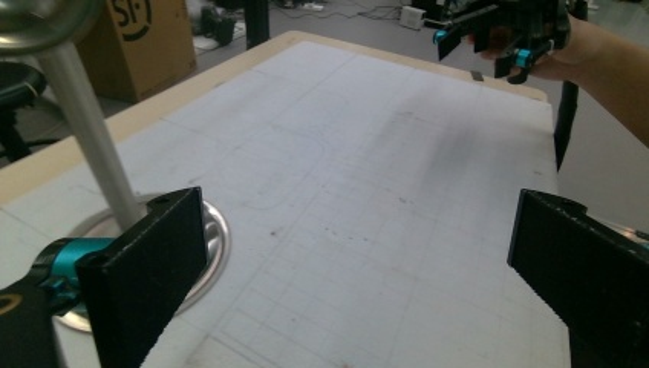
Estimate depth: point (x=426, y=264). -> 12.1 inches.
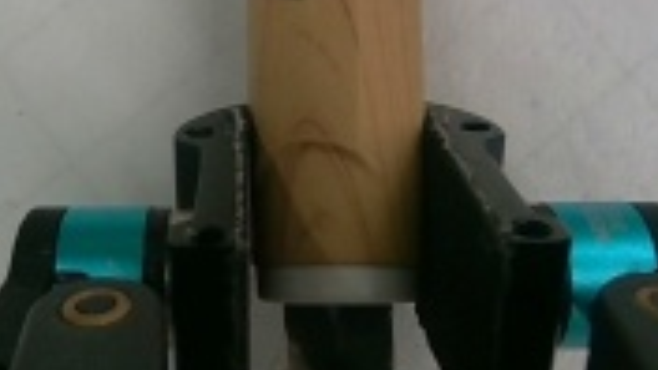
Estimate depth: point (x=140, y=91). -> 4.6 inches.
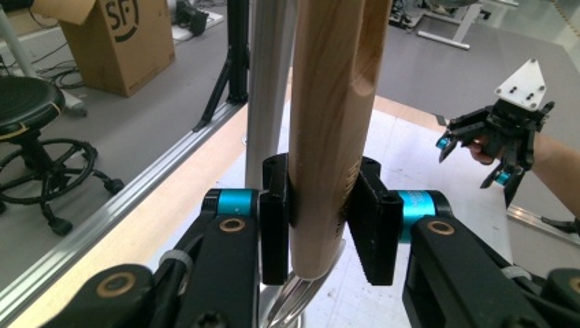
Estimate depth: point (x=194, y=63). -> 80.2 inches.
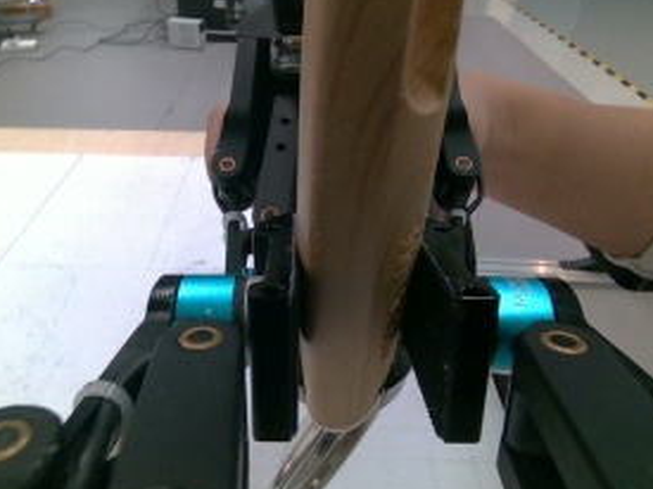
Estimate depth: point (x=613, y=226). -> 11.9 inches.
